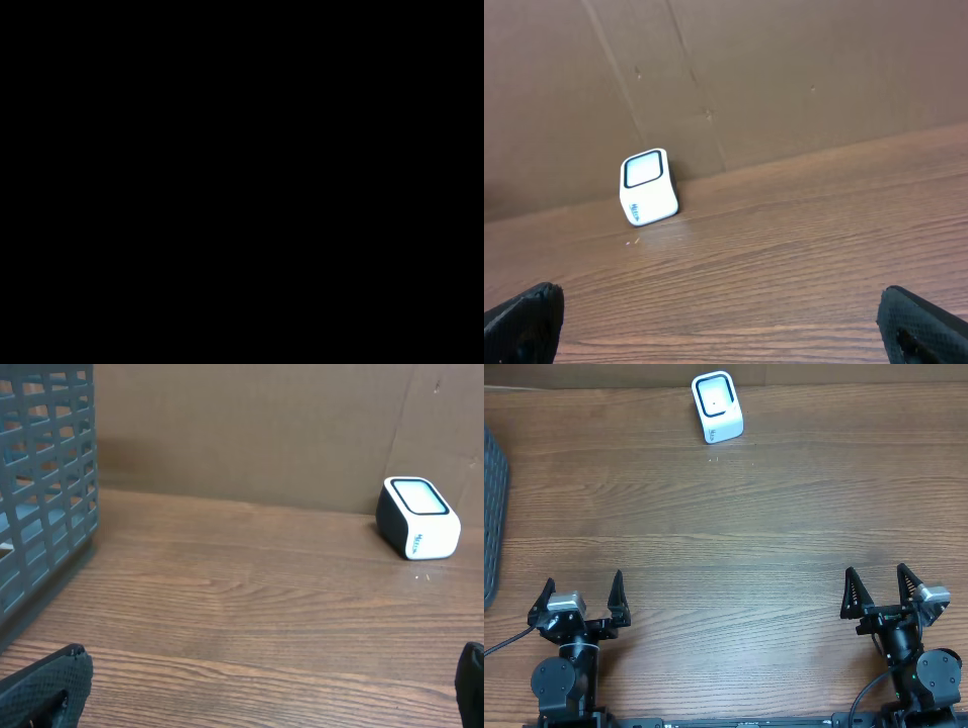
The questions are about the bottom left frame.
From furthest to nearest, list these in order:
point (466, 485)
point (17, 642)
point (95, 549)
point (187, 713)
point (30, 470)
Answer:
point (466, 485) > point (95, 549) > point (17, 642) > point (30, 470) > point (187, 713)

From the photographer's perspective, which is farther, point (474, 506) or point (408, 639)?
point (474, 506)

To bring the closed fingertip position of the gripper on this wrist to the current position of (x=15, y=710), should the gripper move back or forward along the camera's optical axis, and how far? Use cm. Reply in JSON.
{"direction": "back", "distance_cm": 2.8}

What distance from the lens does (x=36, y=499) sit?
1.040 feet

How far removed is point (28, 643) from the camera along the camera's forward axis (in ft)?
1.04

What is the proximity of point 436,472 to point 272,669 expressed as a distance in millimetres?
478

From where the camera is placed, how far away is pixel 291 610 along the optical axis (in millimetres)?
370

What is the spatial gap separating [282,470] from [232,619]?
1.124 feet

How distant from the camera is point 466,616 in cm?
36.9

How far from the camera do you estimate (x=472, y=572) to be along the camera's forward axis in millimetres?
452

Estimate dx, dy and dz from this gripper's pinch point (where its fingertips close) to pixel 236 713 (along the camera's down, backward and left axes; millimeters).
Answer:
(99, -166, 10)

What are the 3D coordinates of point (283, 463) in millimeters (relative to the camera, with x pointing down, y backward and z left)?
(-151, -597, -77)

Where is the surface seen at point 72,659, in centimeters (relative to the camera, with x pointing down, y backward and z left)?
(2.9, -8.6, 4.3)

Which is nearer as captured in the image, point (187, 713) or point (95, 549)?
point (187, 713)

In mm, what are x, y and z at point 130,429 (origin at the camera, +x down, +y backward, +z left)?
(-212, -614, 203)

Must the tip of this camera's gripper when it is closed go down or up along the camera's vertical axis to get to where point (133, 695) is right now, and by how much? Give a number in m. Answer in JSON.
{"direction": "down", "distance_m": 0.088}

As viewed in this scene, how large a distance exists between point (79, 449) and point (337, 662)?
1.107 feet

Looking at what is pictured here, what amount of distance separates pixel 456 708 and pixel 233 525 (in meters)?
0.47

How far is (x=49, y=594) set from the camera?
0.36 meters

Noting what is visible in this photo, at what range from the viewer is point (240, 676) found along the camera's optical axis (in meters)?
0.29

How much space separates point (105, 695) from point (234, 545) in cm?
26.8

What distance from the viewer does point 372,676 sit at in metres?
0.29

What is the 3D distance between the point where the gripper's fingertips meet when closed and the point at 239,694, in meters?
0.20

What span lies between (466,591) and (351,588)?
15.9 cm

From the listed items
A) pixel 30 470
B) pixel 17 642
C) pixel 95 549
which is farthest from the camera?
pixel 95 549

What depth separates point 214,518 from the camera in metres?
0.56

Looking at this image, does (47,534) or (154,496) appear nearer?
(47,534)
